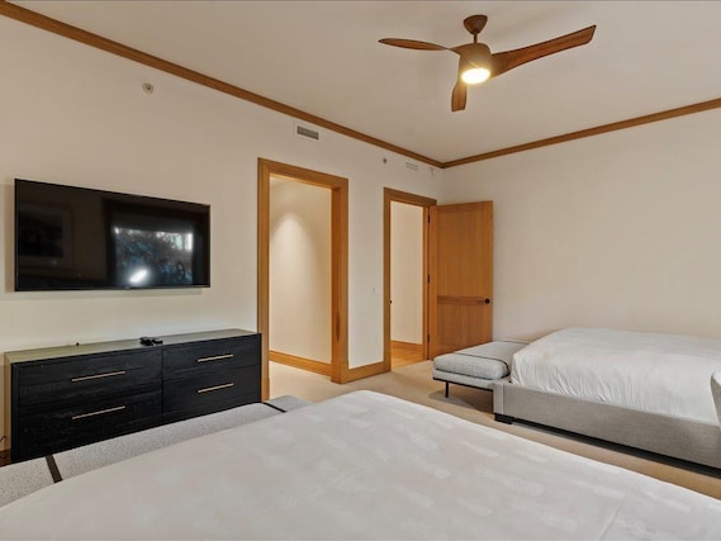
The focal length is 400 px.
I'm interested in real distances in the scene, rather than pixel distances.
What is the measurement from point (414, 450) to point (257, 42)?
3.01 meters

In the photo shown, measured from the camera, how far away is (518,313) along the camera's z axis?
17.5 feet

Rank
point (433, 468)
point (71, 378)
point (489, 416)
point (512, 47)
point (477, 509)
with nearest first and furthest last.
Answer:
1. point (477, 509)
2. point (433, 468)
3. point (71, 378)
4. point (512, 47)
5. point (489, 416)

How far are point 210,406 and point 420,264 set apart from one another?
447cm

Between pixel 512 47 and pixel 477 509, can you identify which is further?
pixel 512 47

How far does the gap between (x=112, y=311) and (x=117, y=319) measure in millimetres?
77

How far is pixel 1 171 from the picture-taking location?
8.71 ft

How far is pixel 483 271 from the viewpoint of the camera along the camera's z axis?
18.1 ft

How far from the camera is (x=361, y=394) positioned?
6.62 ft

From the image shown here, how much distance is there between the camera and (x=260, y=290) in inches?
157

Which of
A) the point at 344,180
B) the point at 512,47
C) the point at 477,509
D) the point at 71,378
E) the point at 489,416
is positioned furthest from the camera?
the point at 344,180

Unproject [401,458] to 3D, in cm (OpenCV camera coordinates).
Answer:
(14, 62, 131)

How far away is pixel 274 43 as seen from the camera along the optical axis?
302cm

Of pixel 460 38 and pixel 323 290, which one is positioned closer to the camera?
pixel 460 38

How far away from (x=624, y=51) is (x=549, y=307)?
3048mm

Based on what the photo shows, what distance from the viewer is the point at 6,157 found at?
267 cm

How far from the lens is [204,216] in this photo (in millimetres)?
3540

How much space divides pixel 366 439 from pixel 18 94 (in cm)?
315

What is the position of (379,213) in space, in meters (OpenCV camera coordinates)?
(0.26, -0.76, 5.27)

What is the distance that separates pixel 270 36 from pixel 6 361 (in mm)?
2788

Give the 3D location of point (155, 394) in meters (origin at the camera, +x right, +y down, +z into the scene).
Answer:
(-1.43, 0.87, 2.84)

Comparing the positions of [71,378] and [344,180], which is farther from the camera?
[344,180]

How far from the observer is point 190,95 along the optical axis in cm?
352
